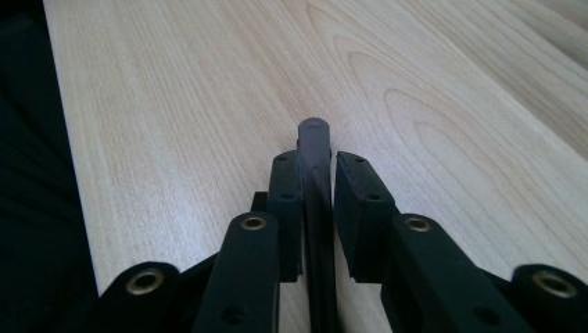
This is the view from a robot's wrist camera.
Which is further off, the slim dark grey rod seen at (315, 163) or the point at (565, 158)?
The point at (565, 158).
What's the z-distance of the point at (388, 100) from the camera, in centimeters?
13.6 cm.
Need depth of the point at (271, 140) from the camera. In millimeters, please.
128 mm.
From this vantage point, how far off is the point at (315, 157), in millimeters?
97 mm.
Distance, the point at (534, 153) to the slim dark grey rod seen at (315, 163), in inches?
3.7 in.
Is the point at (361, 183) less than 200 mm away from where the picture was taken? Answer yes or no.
Yes.
